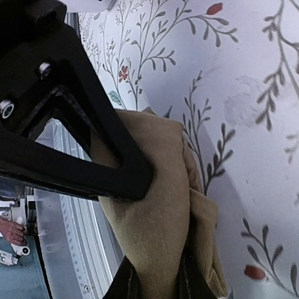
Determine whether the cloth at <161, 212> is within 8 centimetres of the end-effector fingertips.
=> Yes.
